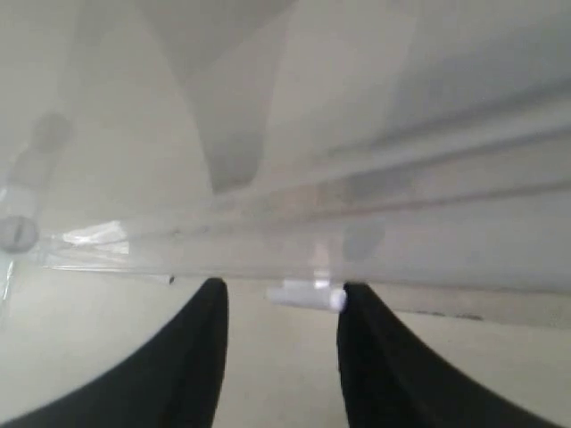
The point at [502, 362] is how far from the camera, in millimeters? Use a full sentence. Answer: The point at [502, 362] sits 115 mm from the camera.
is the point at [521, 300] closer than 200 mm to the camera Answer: Yes.
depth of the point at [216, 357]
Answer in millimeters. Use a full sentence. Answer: The point at [216, 357] sits 109 mm from the camera.
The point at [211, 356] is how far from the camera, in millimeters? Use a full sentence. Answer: The point at [211, 356] has a depth from the camera of 106 mm.
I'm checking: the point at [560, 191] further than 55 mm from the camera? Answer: Yes.
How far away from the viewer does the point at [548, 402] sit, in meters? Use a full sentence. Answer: The depth of the point at [548, 402] is 0.105 m.
